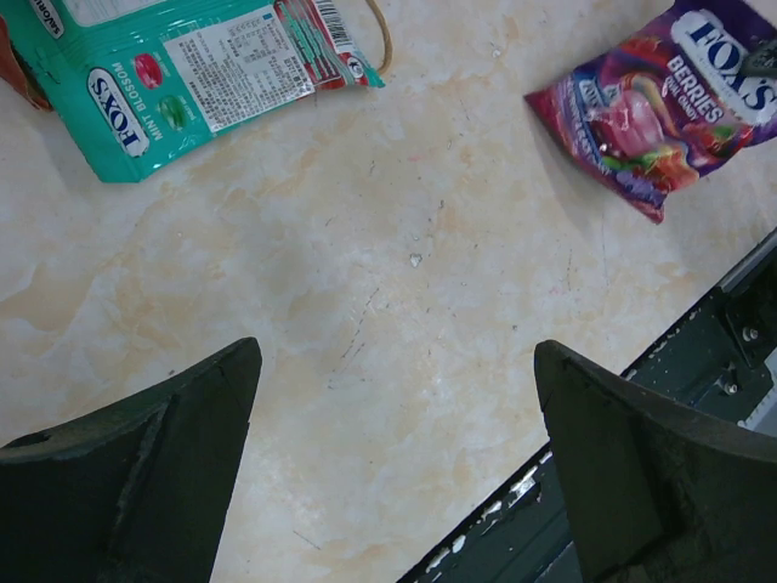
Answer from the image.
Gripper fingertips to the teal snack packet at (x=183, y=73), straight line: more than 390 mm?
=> No.
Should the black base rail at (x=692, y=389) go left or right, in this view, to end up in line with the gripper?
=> Left.
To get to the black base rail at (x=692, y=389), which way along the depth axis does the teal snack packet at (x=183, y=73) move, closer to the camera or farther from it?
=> Farther.
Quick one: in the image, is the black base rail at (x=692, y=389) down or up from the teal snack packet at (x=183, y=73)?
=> Down.
